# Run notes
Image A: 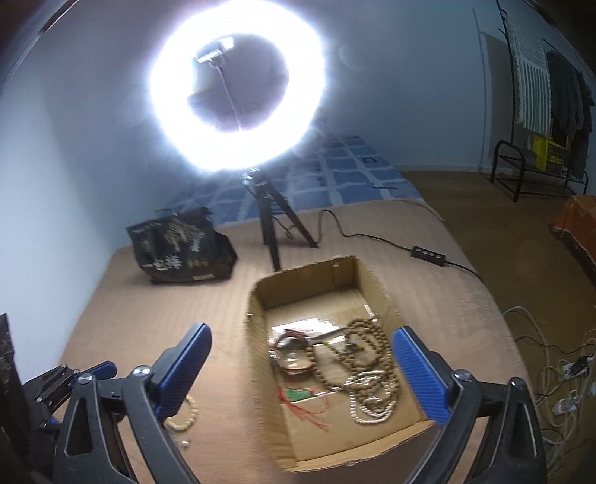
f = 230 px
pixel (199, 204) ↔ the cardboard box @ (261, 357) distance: 74.5cm
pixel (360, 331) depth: 30.2cm
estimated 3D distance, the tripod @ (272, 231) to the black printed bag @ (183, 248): 19.2cm
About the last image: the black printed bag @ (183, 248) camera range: 42.1cm
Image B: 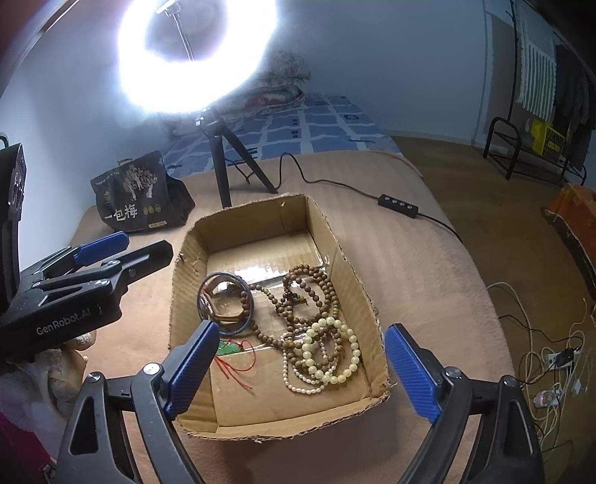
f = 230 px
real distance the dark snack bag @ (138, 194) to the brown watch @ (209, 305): 30.3cm
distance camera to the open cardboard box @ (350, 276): 21.4cm
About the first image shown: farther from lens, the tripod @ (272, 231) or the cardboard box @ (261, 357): The tripod
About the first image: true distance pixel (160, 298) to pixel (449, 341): 54.8cm
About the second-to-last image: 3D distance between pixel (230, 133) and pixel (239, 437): 42.8cm
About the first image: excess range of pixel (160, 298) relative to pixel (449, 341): 17.2cm
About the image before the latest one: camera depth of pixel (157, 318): 38.7cm
